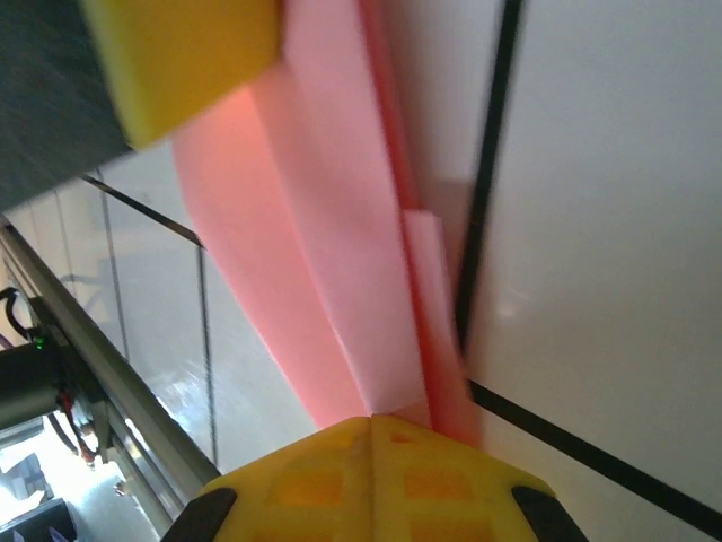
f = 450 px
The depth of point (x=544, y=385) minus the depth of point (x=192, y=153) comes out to -0.062 m.
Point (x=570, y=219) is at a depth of 0.062 m.
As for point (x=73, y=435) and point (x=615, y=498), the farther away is point (x=73, y=435).
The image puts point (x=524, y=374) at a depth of 0.072 m.
